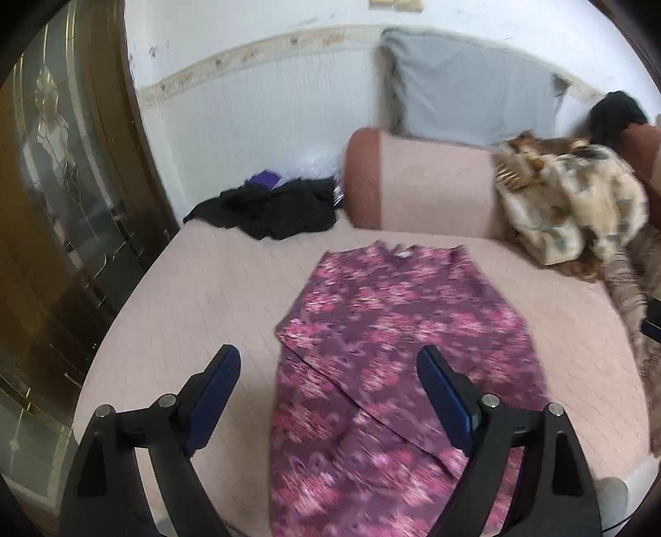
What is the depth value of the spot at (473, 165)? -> ~540 mm.
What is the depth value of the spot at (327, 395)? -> ~330 mm.
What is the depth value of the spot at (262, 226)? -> ~590 mm.
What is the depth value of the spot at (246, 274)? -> ~526 mm.
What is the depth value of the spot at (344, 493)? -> ~215 mm.
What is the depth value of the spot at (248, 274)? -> ~526 mm.
